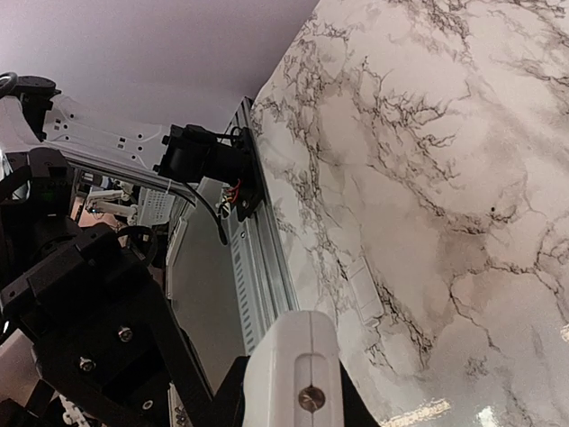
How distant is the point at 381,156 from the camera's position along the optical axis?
269 mm

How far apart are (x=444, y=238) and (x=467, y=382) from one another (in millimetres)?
99

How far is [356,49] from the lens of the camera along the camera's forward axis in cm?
33.7

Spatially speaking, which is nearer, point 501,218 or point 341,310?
point 501,218

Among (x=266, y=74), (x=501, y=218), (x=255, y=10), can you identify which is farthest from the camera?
(x=266, y=74)

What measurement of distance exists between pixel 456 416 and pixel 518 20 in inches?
11.23

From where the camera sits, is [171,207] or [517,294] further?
[171,207]

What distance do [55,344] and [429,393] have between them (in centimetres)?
21.5

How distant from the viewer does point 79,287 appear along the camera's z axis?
0.102m

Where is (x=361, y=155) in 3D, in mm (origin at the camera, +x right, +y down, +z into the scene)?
(75, -56, 293)

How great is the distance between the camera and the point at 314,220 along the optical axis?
332mm

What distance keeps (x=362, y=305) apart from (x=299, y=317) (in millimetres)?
197

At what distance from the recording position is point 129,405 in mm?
109

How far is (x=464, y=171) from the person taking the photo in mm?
193

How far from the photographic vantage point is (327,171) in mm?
333

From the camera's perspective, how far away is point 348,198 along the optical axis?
293 millimetres

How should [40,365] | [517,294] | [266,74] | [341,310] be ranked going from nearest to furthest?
1. [40,365]
2. [517,294]
3. [341,310]
4. [266,74]

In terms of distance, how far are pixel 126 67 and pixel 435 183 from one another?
0.612 m

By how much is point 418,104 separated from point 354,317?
0.628 feet

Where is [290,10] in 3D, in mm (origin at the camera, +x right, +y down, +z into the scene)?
(13, -395, 517)

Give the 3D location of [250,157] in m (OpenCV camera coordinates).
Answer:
(-0.056, -0.093, 0.506)

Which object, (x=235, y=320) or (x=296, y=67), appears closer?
(x=235, y=320)

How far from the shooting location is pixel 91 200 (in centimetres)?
119.3
